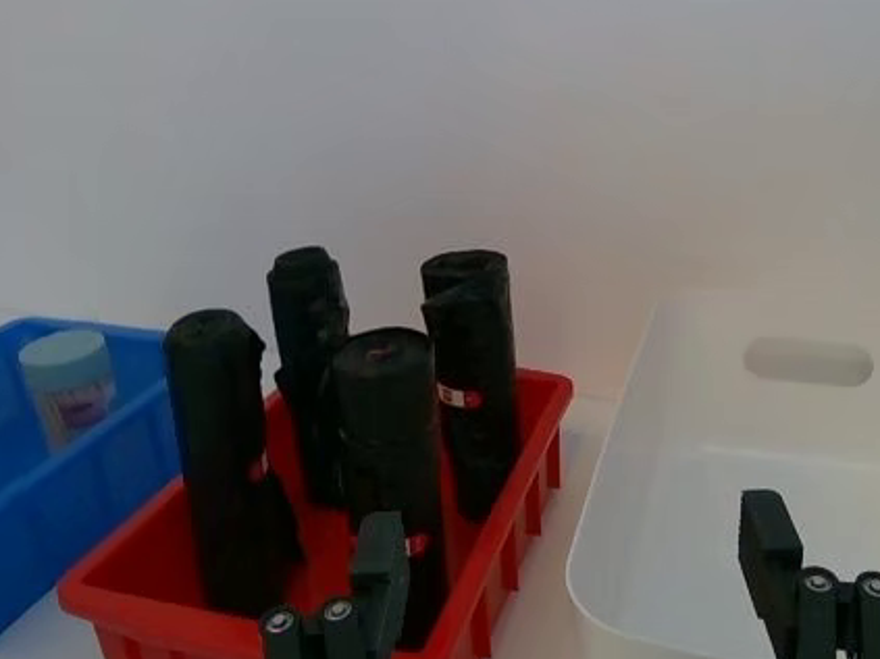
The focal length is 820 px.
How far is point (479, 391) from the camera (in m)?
0.453
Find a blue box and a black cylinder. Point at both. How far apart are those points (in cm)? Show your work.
Blue box: pixel (46, 508), depth ≈ 42.9 cm
Black cylinder: pixel (246, 535), depth ≈ 39.7 cm
Offset in the image plane ≈ 11.9 cm
Depth offset = 42.9 − 39.7 = 3.2 cm
Straight-line distance = √(offset in the image plane² + depth offset²) = √(11.9² + 3.2²) = 12.3 cm
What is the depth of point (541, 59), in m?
0.542
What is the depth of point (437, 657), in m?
0.314
